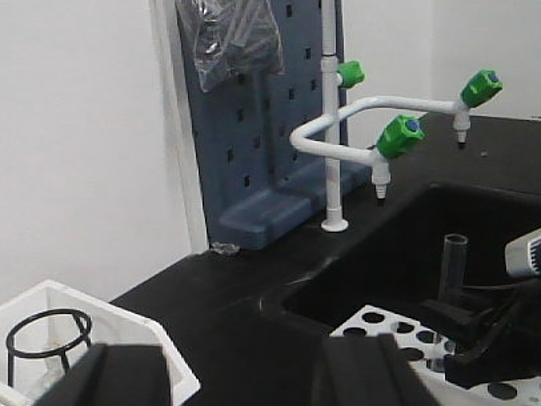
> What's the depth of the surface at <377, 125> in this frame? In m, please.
1.464 m
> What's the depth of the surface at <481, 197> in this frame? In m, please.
1.177 m
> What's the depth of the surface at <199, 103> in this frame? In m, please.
0.956 m
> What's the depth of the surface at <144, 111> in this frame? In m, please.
0.914 m
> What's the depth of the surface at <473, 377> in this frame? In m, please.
0.522 m
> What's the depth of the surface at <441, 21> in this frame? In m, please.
1.569 m
